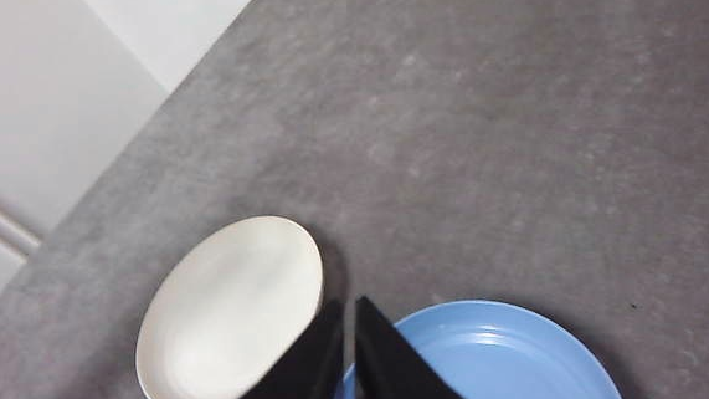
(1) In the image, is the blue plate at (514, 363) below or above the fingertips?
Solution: below
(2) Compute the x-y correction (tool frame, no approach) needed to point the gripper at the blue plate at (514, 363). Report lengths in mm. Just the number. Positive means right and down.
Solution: (114, 181)
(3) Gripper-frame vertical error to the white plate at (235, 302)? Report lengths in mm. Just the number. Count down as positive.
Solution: 234
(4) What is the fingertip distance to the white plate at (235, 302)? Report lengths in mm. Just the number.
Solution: 444
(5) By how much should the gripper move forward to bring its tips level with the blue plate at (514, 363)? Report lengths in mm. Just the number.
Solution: 207
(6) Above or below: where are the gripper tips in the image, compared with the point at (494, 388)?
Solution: above
